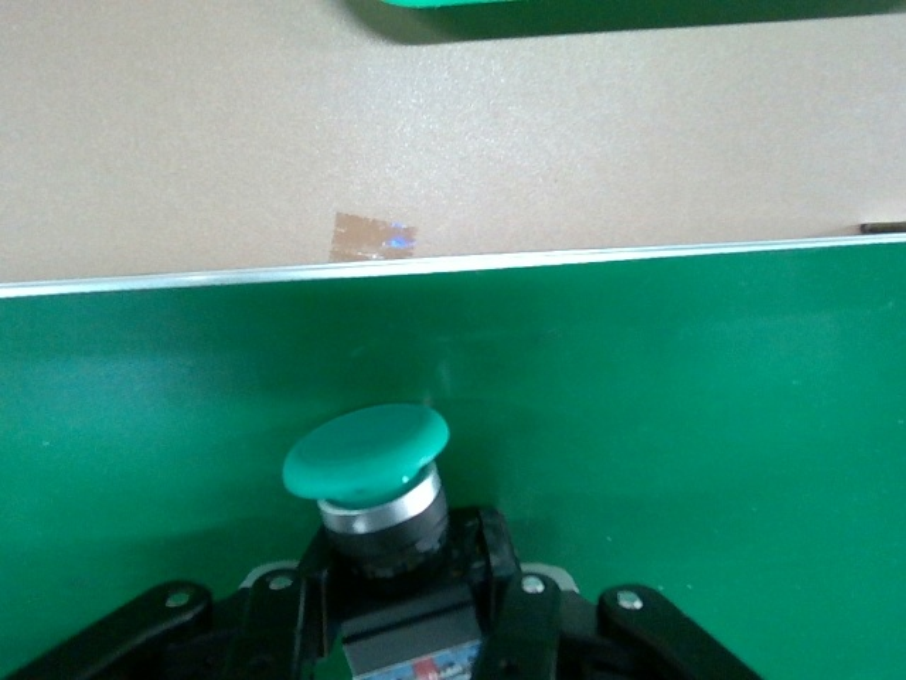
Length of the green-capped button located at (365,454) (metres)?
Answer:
0.039 metres.
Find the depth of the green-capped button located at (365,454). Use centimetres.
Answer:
12.4 centimetres.
